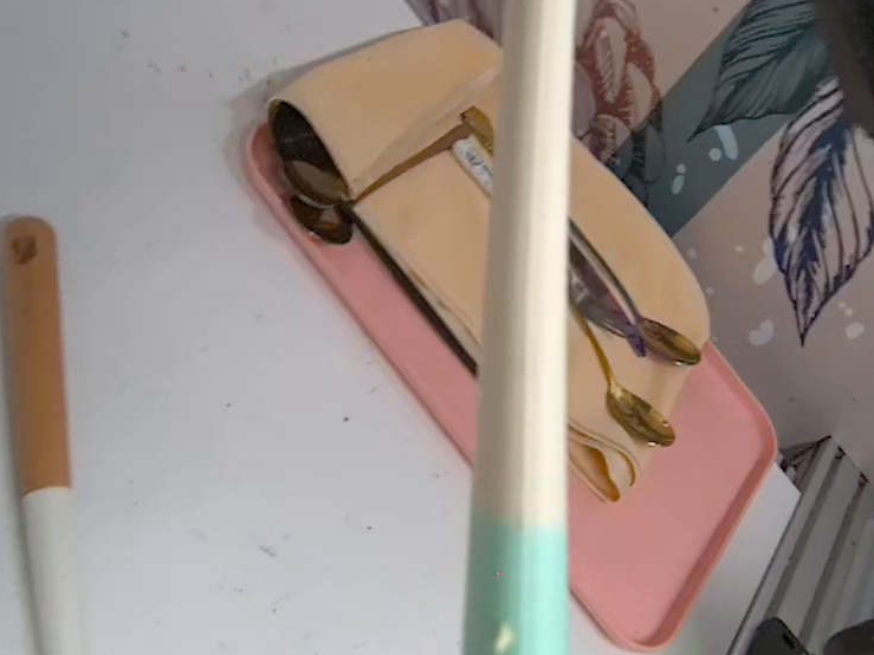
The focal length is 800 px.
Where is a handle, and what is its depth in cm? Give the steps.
Position in the image: (27, 242)
Edges: (26, 218), (43, 487)
Size in pixels = √((43 - 26)² + (487 - 218)²) = 270 px
Physical size ≈ 11.8 cm
Distance from the camera = focal length · physical size / size in pixels = 800 · 11.8 / 270 = 35.0 cm
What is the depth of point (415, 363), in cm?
47.0
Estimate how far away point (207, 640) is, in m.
0.338
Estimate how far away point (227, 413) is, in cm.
39.2
